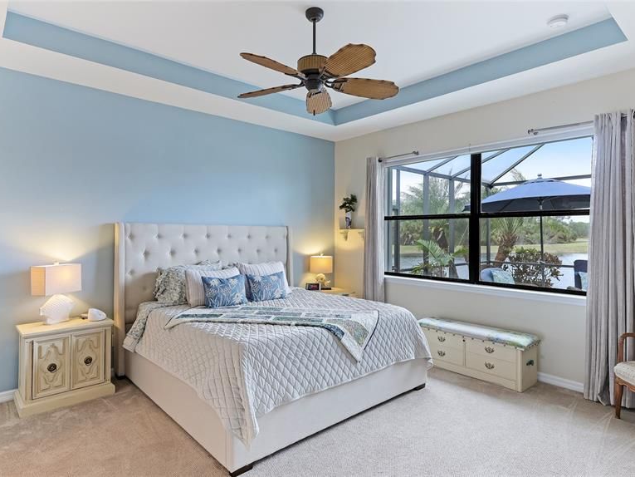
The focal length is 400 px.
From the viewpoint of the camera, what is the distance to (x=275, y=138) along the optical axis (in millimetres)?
4910

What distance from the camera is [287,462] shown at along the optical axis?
2.34m

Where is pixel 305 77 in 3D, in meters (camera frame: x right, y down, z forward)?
(-0.07, -0.99, 2.46)

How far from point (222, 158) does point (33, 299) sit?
2.24 meters

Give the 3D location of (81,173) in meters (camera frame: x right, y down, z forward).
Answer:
(-2.08, -0.57, 3.46)

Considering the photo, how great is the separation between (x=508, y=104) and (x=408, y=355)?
257 cm

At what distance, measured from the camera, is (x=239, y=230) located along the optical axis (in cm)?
448

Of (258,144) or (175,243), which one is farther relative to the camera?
(258,144)

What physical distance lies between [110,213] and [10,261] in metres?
0.85

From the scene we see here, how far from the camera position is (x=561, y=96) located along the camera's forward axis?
11.5 feet

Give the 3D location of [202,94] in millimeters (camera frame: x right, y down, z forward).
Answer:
(-1072, -1344, 3688)

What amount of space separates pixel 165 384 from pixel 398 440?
168 cm

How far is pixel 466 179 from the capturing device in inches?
172

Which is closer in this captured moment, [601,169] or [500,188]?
[601,169]

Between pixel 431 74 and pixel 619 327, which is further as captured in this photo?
pixel 431 74

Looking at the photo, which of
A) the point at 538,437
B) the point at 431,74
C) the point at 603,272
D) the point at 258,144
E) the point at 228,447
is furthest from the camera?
the point at 258,144

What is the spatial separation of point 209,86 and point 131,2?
1.14m

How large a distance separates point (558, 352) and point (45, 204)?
181 inches

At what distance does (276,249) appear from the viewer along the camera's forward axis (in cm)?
483

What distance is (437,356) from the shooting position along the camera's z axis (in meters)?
4.00

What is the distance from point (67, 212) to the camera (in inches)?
134

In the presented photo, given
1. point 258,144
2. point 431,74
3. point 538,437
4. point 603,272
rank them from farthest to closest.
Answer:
point 258,144
point 431,74
point 603,272
point 538,437

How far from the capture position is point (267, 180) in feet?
15.9
